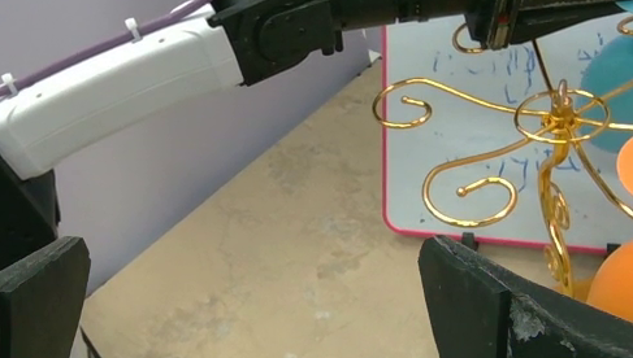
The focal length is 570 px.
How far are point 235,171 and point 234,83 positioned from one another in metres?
0.615

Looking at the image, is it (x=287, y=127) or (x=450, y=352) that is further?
(x=287, y=127)

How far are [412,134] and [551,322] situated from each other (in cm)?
64.2

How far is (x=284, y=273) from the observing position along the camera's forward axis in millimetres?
779

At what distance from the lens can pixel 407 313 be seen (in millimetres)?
683

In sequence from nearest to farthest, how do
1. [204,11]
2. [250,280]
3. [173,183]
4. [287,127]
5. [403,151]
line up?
[204,11] < [403,151] < [250,280] < [173,183] < [287,127]

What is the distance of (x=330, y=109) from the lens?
3.356 ft

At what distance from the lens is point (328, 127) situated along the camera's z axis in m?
0.987

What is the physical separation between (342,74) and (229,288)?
1.665 ft

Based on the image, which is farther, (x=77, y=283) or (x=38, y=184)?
(x=38, y=184)

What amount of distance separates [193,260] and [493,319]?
779mm

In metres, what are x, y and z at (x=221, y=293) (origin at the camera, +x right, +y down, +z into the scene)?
(-0.135, 0.162, 0.784)

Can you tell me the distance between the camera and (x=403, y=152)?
0.731 meters

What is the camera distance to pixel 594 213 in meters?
0.641

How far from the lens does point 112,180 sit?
2.791 feet

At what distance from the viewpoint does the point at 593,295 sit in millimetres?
403

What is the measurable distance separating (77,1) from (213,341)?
0.486 meters

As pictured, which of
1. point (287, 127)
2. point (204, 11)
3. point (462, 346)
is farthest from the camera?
point (287, 127)

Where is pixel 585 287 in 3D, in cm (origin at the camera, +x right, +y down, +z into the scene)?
(28.1, 11.5, 62.1)

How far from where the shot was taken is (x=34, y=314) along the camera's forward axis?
0.108 m

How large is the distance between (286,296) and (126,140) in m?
0.343

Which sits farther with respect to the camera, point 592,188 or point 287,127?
point 287,127

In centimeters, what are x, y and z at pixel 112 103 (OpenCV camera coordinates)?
(-14.2, -5.3, 38.0)
